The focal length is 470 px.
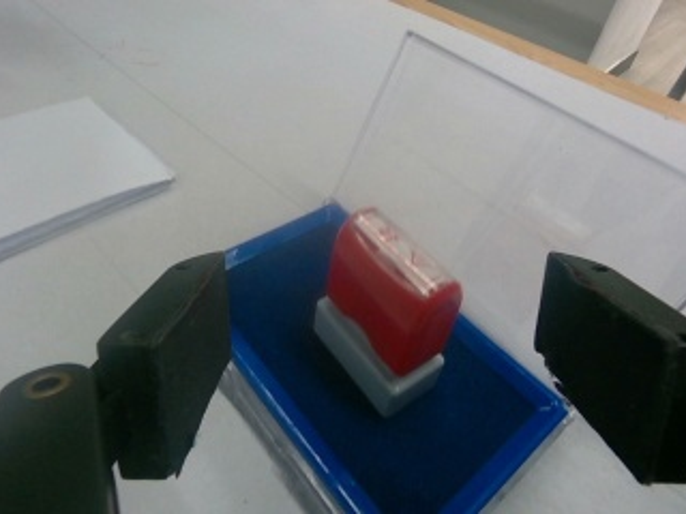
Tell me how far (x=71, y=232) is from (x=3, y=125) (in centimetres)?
10.7

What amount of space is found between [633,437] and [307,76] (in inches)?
13.08

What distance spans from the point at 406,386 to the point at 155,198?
163 millimetres

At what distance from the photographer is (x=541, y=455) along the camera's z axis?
157 millimetres

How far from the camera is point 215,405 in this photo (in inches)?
6.55

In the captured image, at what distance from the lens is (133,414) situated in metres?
0.068

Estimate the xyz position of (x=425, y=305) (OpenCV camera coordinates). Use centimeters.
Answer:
(2.4, 1.4, 13.3)

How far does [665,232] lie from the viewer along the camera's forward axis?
14.4 centimetres

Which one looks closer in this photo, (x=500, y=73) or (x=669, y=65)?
(x=500, y=73)

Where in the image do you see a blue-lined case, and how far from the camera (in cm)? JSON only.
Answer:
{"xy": [496, 422], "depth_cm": 15.7}

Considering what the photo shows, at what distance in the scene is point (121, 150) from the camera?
25.4cm

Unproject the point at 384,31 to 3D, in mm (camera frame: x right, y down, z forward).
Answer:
(39, -212, 435)

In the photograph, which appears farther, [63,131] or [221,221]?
[63,131]

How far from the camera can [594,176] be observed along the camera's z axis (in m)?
0.157

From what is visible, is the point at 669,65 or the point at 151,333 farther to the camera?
the point at 669,65

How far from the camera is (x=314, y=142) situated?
0.289 m

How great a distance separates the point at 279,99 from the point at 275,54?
7.5cm

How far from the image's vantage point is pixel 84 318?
18.4 cm
